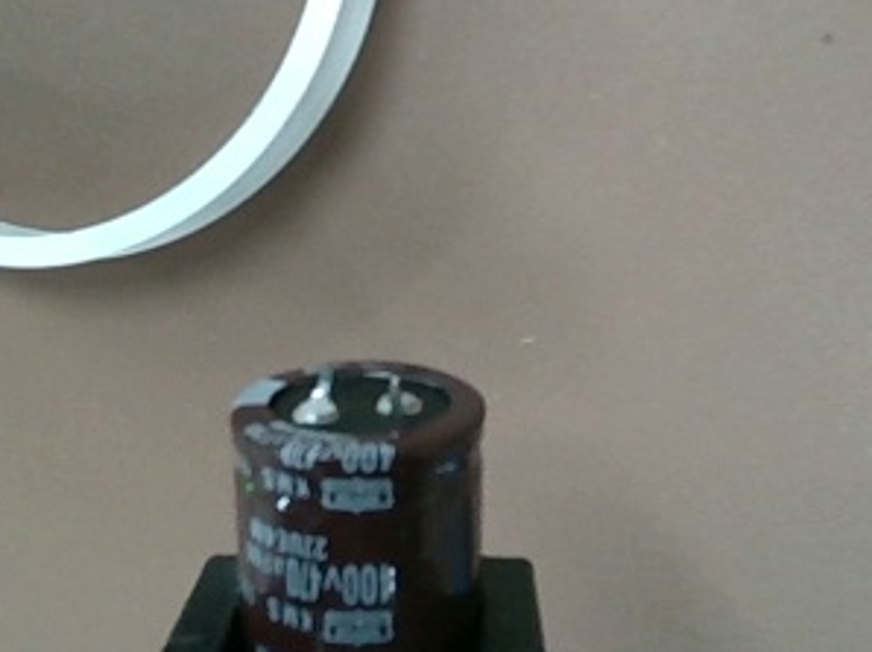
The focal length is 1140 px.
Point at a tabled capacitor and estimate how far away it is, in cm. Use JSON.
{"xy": [358, 454], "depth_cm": 11.9}
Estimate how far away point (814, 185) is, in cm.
23.7
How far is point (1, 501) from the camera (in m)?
0.288
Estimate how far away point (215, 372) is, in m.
0.272
